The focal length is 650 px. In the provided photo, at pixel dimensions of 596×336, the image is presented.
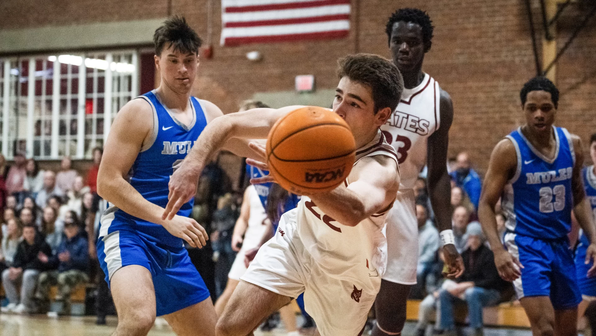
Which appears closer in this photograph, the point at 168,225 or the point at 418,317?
the point at 168,225

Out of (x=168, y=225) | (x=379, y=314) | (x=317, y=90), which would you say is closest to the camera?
(x=168, y=225)

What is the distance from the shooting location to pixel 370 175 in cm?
273

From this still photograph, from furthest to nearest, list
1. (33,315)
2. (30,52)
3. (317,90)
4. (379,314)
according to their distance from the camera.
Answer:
(30,52), (317,90), (33,315), (379,314)

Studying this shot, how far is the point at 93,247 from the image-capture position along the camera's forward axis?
32.5 feet

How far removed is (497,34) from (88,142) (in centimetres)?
841

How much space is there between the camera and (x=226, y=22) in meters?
12.3

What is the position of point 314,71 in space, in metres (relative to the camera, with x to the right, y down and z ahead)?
(0.31, -1.76, 11.91)

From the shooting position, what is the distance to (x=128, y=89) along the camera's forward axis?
1351 centimetres

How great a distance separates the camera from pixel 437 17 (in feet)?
36.4

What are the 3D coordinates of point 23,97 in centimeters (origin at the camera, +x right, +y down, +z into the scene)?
(-607, -156, 1445)

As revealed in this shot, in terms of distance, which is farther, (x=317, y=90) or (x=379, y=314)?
(x=317, y=90)

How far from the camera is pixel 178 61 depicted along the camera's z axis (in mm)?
3803

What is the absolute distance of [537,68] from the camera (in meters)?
10.4

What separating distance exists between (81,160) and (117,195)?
34.9 ft

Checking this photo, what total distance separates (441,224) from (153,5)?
10.3 meters

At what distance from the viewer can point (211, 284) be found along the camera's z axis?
745cm

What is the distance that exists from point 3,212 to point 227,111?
175 inches

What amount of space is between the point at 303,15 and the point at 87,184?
17.3 feet

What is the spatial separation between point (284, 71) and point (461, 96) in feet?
10.8

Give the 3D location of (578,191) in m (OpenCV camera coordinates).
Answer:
(1.99, 0.17, 4.63)

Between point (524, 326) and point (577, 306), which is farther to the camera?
point (524, 326)

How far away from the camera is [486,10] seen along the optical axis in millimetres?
10797
